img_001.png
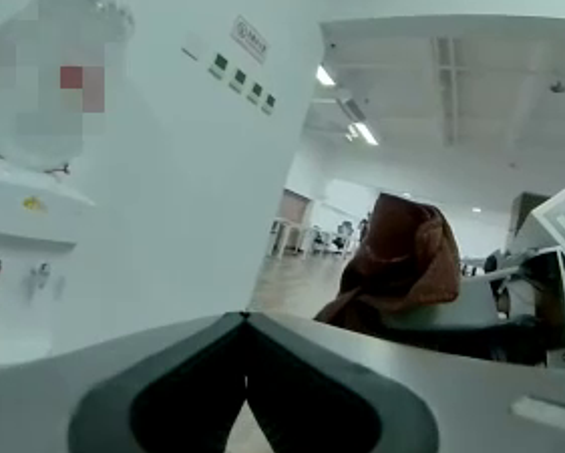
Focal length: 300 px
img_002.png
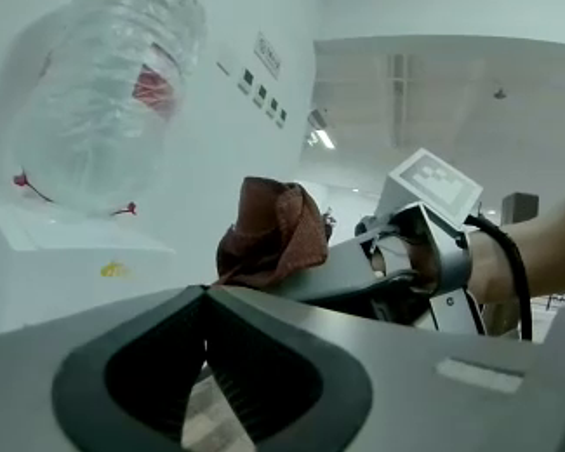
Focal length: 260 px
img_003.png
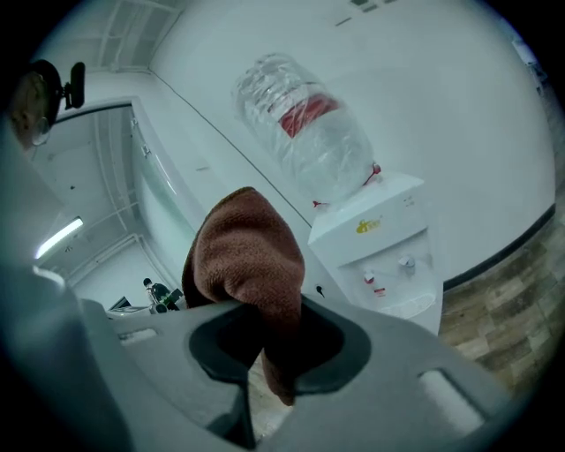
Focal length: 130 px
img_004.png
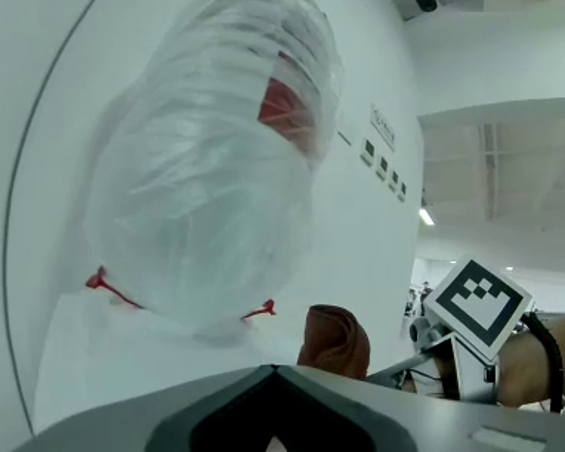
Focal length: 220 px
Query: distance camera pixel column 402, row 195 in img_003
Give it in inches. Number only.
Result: 7.8
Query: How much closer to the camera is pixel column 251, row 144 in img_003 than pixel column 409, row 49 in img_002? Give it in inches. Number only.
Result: 34.9
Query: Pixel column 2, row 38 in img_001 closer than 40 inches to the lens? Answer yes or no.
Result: Yes.
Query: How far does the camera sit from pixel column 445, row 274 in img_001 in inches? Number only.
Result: 7.2
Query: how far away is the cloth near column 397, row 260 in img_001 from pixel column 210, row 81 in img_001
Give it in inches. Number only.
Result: 44.4
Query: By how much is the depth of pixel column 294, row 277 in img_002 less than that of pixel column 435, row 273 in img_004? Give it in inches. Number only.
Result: 228.4
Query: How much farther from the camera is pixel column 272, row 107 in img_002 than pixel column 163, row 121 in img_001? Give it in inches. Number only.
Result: 8.0
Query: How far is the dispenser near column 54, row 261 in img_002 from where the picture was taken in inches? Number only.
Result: 9.0
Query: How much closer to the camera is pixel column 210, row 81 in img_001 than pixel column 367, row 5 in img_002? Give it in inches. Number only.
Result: 12.0
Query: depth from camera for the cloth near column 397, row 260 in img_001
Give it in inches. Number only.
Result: 8.0
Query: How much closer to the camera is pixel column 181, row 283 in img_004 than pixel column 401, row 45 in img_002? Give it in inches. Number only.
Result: 49.3
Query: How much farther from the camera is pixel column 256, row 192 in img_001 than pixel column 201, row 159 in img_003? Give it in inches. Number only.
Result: 35.0
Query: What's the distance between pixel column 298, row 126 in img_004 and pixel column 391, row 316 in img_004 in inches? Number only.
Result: 46.5
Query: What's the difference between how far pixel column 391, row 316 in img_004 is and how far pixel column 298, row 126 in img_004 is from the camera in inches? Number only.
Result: 33.6
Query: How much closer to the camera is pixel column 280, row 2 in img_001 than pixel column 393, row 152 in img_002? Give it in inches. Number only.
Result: 190.6
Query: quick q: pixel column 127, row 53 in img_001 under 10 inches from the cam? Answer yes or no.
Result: No.
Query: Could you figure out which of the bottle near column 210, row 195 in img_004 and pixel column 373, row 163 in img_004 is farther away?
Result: pixel column 373, row 163 in img_004
